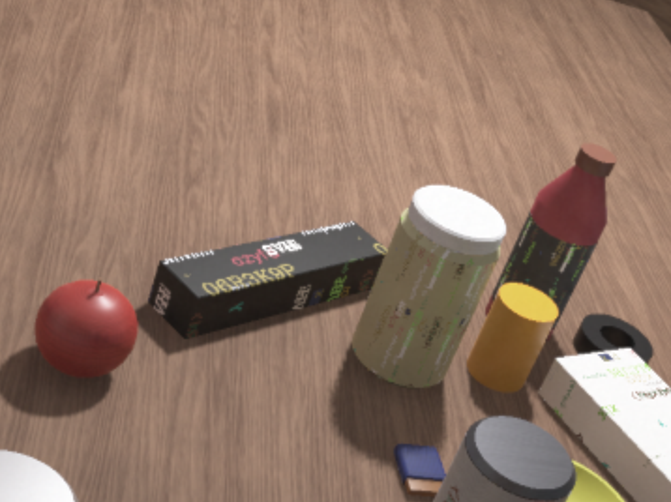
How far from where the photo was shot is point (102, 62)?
3.929 feet

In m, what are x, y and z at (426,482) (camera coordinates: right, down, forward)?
(0.060, 0.152, 0.814)

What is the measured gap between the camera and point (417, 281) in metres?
0.858

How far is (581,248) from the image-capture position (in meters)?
0.966

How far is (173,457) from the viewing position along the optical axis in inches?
30.41

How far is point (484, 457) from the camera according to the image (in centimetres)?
66.2

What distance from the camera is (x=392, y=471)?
2.706ft

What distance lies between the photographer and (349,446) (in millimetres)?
832

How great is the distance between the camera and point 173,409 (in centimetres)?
81.0

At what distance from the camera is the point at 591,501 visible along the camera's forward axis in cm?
84.1
